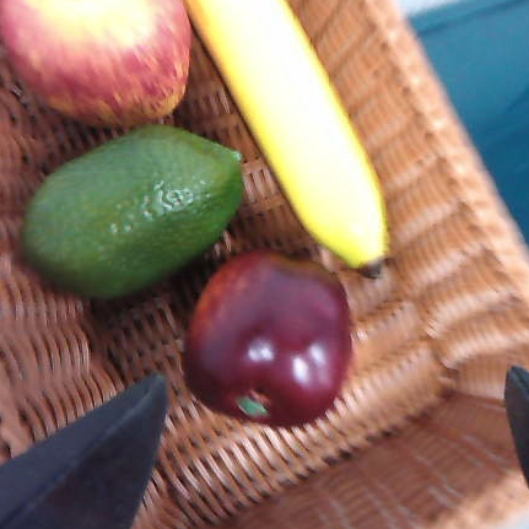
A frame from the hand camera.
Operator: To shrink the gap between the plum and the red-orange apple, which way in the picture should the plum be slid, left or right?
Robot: Left
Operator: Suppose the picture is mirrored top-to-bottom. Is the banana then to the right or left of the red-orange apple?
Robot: Right
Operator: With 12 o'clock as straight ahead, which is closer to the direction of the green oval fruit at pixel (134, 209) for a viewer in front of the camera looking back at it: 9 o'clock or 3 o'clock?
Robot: 3 o'clock
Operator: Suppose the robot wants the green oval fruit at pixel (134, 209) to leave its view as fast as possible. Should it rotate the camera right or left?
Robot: Right
